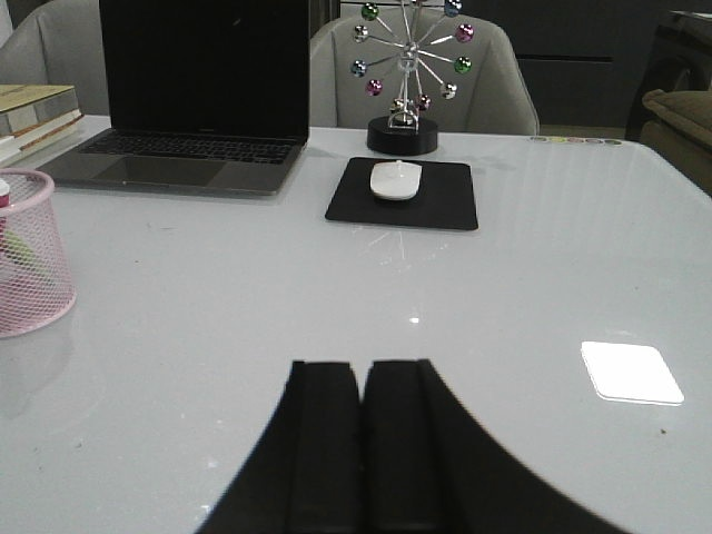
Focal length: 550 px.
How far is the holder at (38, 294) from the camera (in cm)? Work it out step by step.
Real size: about 11.8 cm
Edge pixels: (37, 171), (37, 327)
Apparent size = 327 - 171 = 156 px
Distance = focal length * real size / apparent size = 550 * 11.8 / 156 = 41.6 cm
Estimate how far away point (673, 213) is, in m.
0.619
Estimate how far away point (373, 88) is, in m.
0.798
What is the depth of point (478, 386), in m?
0.366
